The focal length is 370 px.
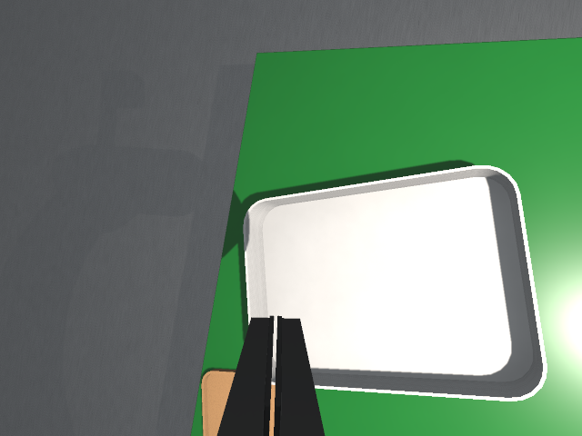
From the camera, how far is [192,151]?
1486 mm

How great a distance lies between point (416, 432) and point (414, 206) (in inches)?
9.73

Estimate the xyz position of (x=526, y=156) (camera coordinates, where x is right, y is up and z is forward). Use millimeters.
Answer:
(243, 64, 383)

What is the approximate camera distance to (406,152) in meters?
0.432

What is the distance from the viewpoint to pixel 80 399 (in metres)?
1.616

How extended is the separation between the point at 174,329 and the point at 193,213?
457mm

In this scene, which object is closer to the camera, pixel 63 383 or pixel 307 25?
pixel 307 25

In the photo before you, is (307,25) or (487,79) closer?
(487,79)

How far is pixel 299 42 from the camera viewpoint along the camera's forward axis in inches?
52.43

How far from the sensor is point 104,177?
1.679 meters

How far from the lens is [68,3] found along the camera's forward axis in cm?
189.7

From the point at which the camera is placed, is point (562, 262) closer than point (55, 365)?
Yes

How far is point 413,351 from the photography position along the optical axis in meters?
0.407

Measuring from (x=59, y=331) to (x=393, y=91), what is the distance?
1863 millimetres

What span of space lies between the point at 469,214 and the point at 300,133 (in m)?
0.229

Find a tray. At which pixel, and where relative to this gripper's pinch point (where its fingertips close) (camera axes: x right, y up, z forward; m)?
(404, 284), offset (0.133, -0.040, 0.300)

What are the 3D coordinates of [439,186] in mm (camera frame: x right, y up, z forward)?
(165, 35, 411)

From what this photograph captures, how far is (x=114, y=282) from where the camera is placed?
159.6cm
